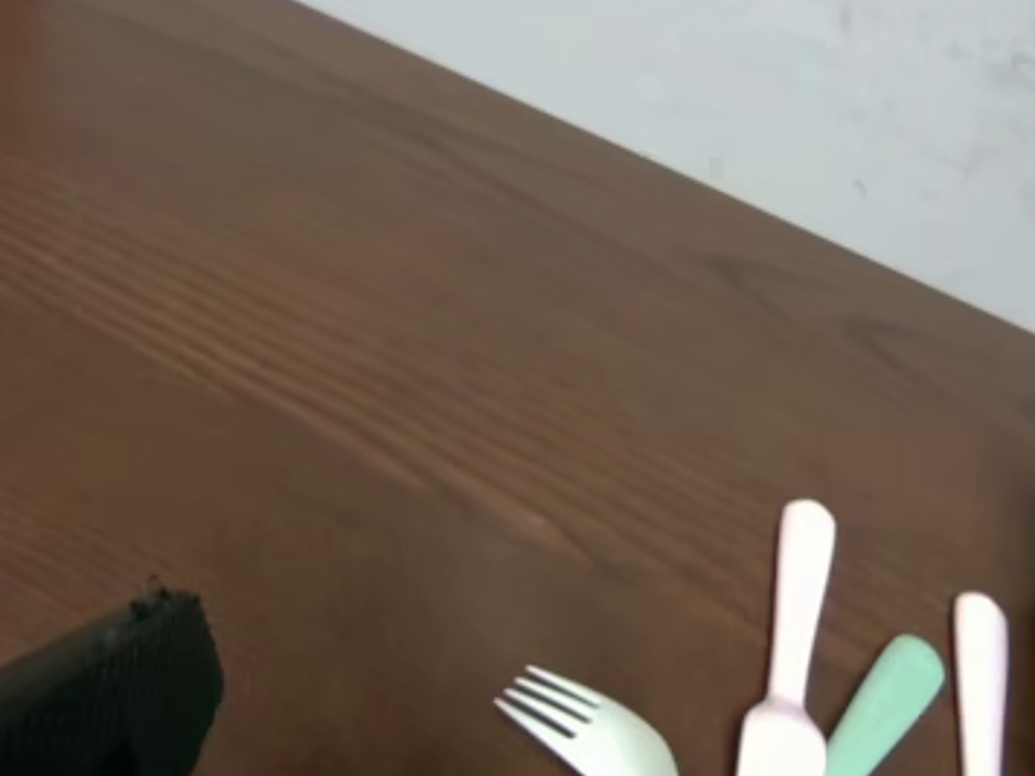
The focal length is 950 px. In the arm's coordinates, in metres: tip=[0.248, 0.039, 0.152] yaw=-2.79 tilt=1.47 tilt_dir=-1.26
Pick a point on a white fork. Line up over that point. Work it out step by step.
White fork: at (786, 745)
Going straight down, the gripper lands: below the picture
Gap right in the picture ≈ 0.114 m
Gap up in the picture ≈ 0.118 m
Picture right, in the arm's axes = (cos(yaw), sin(yaw)) = (cos(-2.79), sin(-2.79)) = (-0.939, -0.344)
Picture up, in the arm's axes = (-sin(yaw), cos(yaw)) = (0.344, -0.939)
Move = gap right × picture right + gap up × picture up = 0.114 × (-0.939, -0.344) + 0.118 × (0.344, -0.939) = (-0.066, -0.150) m
Goal = tip + move = (0.248, 0.039) + (-0.066, -0.150) = (0.182, -0.111) m
Length of the move = √((-0.066)² + (-0.150)²) = 0.164 m
Lined up already (within 0.02 m)? 0.164 ≥ 0.02, so no
